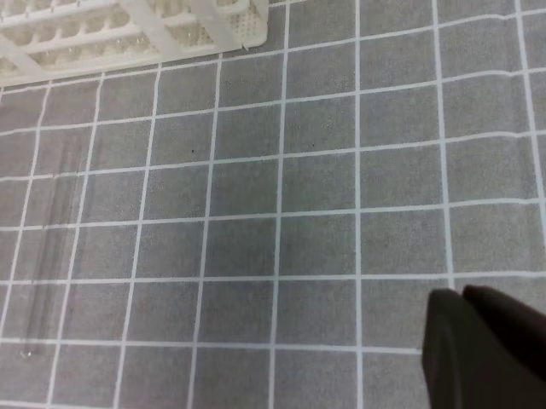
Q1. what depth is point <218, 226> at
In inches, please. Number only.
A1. 12.8

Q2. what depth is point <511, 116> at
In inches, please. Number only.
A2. 11.4

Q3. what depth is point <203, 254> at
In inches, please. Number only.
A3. 12.7

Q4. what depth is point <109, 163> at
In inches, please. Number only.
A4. 14.5

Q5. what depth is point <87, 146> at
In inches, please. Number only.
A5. 14.9

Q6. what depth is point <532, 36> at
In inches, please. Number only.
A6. 11.8

